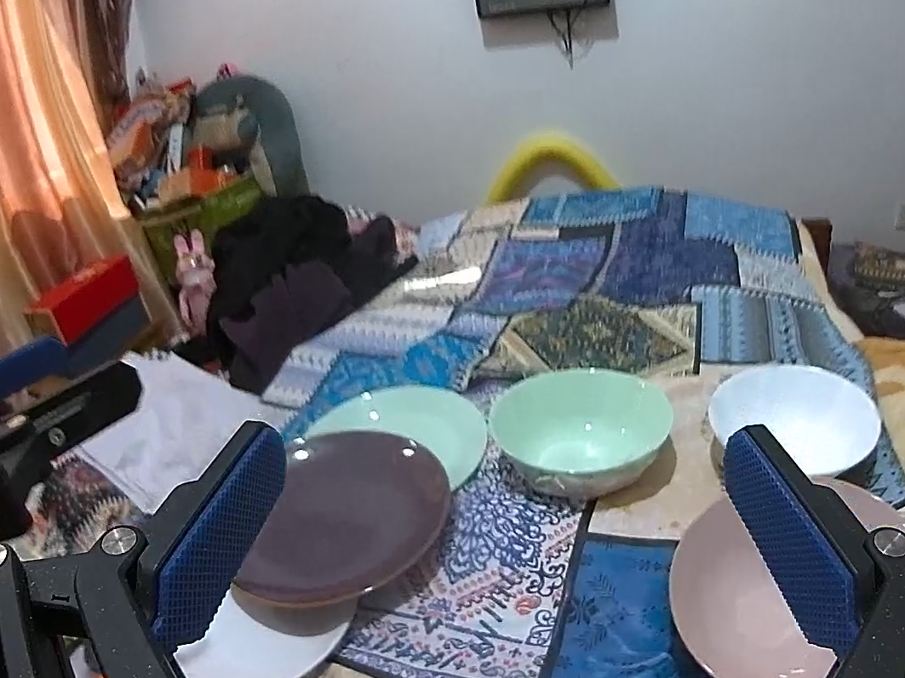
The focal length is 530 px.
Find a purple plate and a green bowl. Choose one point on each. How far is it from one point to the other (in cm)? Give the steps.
Purple plate: at (363, 506), depth ≈ 37.8 cm
Green bowl: at (581, 433), depth ≈ 45.0 cm
Gap across the image ≈ 18.4 cm
Depth gap = 45.0 − 37.8 = 7.2 cm
Straight-line distance = √(gap across the image² + depth gap²) = √(18.4² + 7.2²) = 19.8 cm
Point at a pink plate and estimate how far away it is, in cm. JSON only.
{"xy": [736, 625], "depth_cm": 24.0}
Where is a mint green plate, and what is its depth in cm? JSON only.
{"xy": [443, 421], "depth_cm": 50.2}
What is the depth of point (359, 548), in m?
0.339
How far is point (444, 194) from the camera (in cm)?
179.0
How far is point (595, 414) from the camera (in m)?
0.453
